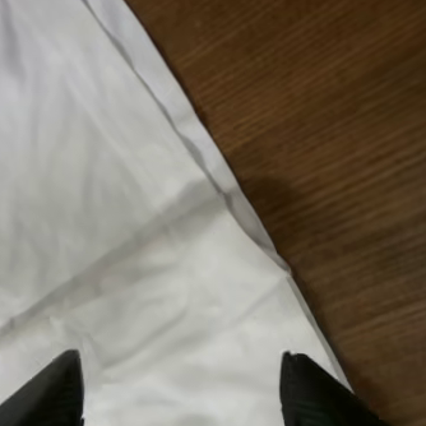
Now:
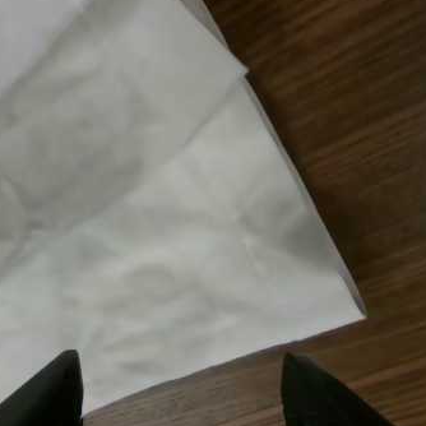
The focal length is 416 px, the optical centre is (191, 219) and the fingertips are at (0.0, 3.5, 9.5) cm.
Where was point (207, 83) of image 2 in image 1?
[258, 280]
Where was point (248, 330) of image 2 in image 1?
out of view
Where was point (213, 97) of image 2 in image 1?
[262, 290]
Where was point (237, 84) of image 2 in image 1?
[282, 282]
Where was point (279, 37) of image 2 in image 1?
[314, 242]
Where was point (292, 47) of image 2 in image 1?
[324, 251]
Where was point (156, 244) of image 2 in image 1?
[206, 395]
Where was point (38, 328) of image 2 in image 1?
out of view
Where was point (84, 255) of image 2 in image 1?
[141, 402]
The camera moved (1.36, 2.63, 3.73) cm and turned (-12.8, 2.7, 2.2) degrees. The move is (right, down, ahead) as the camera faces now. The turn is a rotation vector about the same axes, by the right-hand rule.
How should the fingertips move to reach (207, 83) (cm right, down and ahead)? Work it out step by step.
In image 1: (258, 280)
Lens distortion: small
Corrected for the turn = (258, 280) rotated by (12.8, -2.7, -2.2) degrees = (238, 184)
Disparity in y = 184 - 83 = 101 px
Pixels from centre = 184 - 219 = -35 px
Depth = (focal length * move down - pixels from centre * move ahead) / disparity = (416 * 2.63 - (-35) * 3.73) / 101 = (1094.08 - (-130.55)) / 101 = 1224.63 / 101 = 12.1 cm
Right of the camera = (x - centre x) * depth / focal length = (207 - 191) * 12.1 / 416 = 0.5 cm
Down from the camera = (y - centre y) * depth / focal length = (83 - 219) * 12.1 / 416 = -4.0 cm
Offset = (right, down, depth) - fingertips = (0.5, -4.0, 12.1) - (0.0, 3.5, 9.5) = (0.5, -7.5, 2.6) cm
Would the fingertips close on that exact spot? no
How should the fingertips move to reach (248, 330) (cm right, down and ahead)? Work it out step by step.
In image 1: out of view, so can't triangulate
Depth by eye: about 16.2 cm
Right of the camera = (x - centre x) * depth / focal length = (248 - 191) * 16.2 / 416 = 2.2 cm
Down from the camera = (y - centre y) * depth / focal length = (330 - 219) * 16.2 / 416 = 4.3 cm
Offset = (right, down, depth) - fingertips = (2.2, 4.3, 16.2) - (0.0, 3.5, 9.5) = (2.2, 0.8, 6.7) cm
Would the fingertips close on that exact spot? no
